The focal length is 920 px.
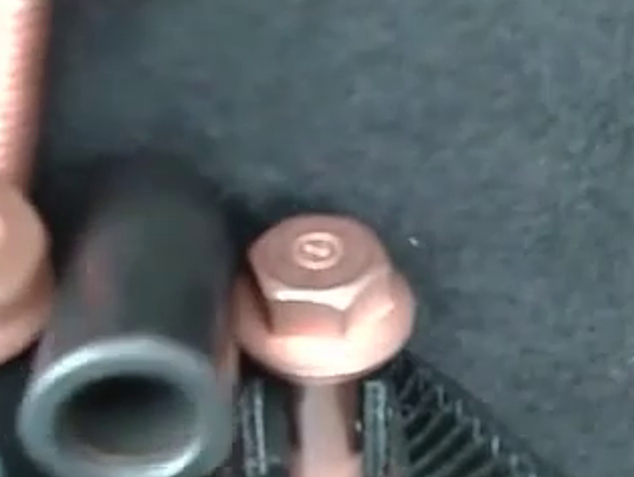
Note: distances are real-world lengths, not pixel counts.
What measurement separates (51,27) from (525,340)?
6.8cm

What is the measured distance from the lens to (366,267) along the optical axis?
0.104 m

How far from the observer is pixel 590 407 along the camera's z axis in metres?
0.122

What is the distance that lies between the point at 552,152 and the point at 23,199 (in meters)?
0.058

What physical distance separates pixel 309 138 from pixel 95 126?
2.4cm

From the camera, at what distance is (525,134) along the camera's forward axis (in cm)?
10.3

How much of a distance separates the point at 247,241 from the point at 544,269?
3.7cm

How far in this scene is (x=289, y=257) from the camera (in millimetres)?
106

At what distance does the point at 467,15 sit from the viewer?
0.096 meters

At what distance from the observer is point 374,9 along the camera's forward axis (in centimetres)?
9.6

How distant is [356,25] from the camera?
0.097 metres

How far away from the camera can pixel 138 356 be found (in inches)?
3.50

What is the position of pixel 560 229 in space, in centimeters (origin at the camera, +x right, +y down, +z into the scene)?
(2.9, -0.1, 10.9)

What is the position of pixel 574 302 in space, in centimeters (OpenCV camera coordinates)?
(3.2, 0.8, 11.4)

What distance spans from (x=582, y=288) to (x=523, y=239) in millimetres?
10

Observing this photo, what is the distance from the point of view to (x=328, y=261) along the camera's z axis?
105 mm

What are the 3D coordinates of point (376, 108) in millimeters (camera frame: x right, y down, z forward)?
(7, -15, 102)

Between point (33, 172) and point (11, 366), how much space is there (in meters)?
0.022
